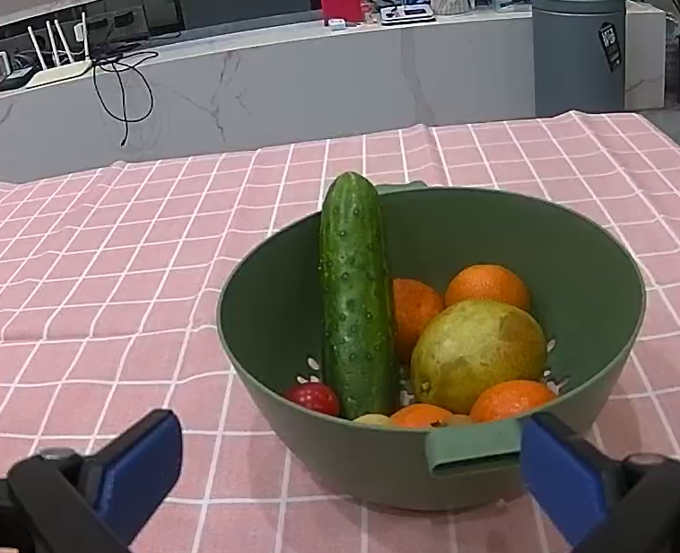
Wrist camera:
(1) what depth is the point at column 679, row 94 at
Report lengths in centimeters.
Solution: 183.7 cm
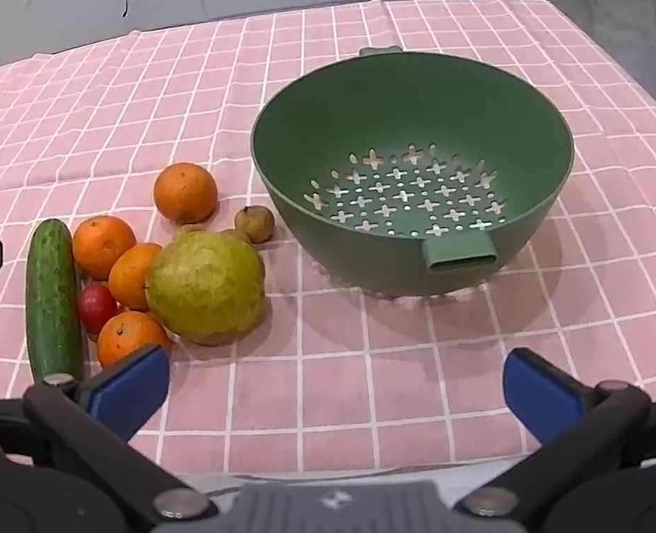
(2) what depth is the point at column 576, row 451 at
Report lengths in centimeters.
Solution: 6.9 cm
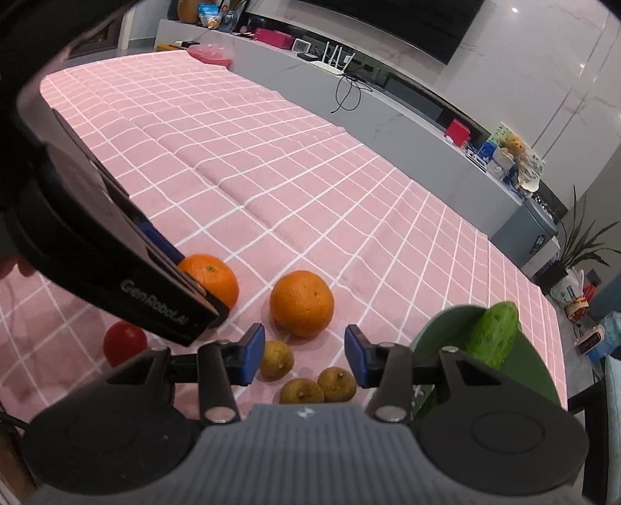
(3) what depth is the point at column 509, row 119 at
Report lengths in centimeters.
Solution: 126.0 cm
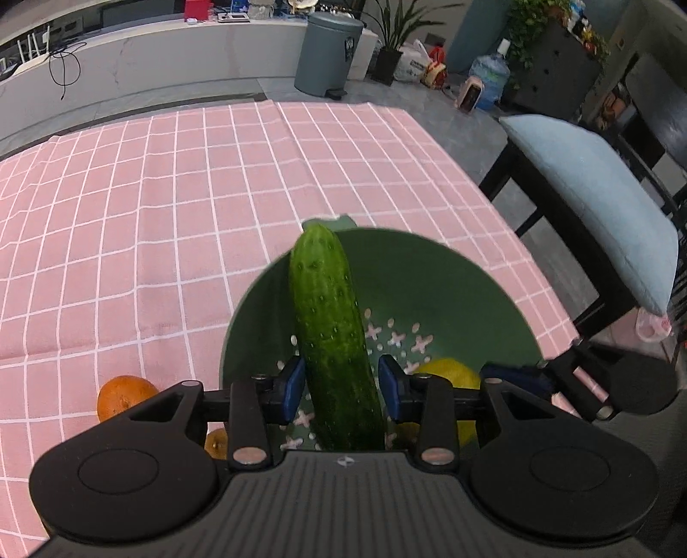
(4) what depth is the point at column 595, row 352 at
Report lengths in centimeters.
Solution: 14.0 cm
